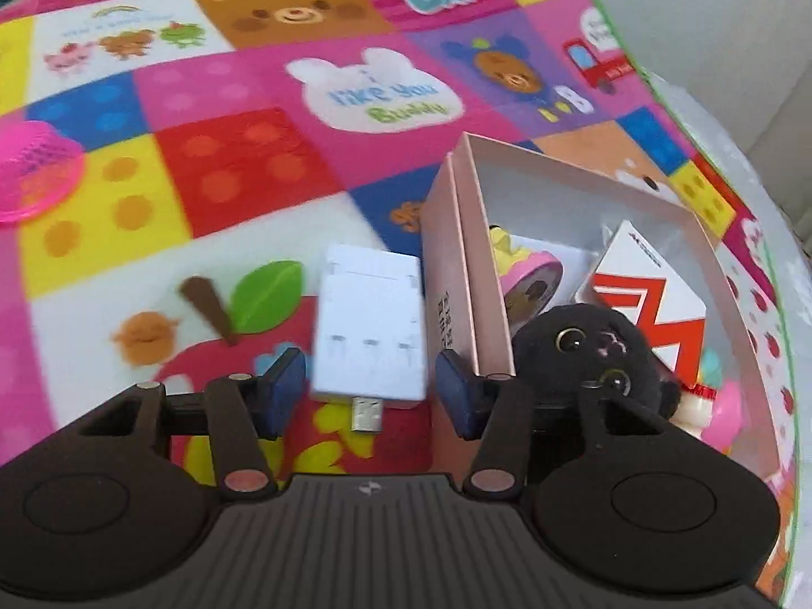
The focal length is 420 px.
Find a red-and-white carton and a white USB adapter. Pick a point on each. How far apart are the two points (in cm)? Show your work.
Red-and-white carton: pixel (650, 295), depth: about 18.4 cm
White USB adapter: pixel (372, 323), depth: about 18.3 cm
Difference across the image: about 14.7 cm
Depth difference = 18.4 - 18.3 = 0.1 cm
Straight-line distance = sqrt(difference across the image^2 + depth difference^2) = sqrt(14.7^2 + 0.1^2) = 14.7 cm
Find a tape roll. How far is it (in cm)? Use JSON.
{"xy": [529, 281], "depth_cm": 17.6}
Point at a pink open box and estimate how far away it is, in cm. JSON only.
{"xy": [454, 239], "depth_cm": 18.0}
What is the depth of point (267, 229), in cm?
22.2
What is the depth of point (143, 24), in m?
0.339
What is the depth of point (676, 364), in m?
0.161
